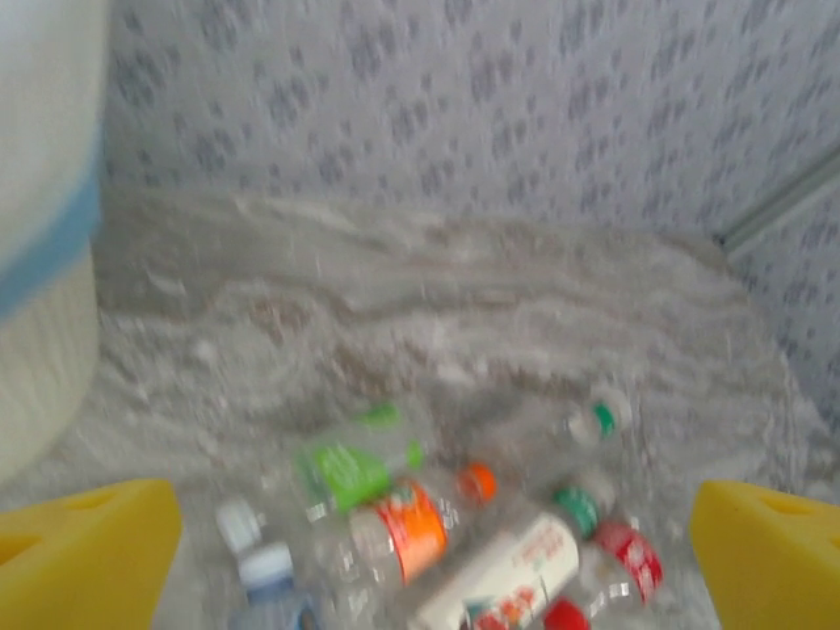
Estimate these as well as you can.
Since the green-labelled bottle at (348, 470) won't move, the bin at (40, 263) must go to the right in the image to meet it.
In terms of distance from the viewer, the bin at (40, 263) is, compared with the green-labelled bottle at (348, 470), closer.
